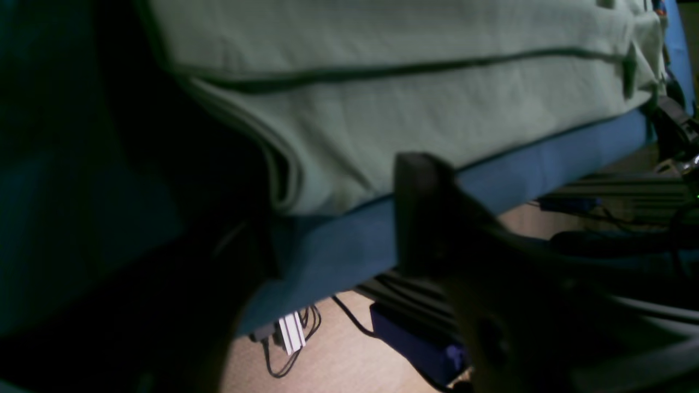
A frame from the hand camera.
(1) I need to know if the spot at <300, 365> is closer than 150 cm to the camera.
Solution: Yes
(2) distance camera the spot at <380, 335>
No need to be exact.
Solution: The distance from the camera to the spot at <380, 335> is 38 cm.
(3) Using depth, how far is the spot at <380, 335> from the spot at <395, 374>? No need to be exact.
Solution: A string stretched from the spot at <380, 335> to the spot at <395, 374> would measure 93 cm.
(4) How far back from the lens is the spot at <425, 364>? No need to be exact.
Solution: Seen from the camera, the spot at <425, 364> lies at a depth of 32 cm.
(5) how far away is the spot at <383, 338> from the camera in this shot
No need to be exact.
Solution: The spot at <383, 338> is at a depth of 37 cm.
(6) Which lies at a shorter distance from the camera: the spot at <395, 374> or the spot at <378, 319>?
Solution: Weighing the spot at <395, 374> against the spot at <378, 319> for camera distance, the nearer is the spot at <378, 319>.
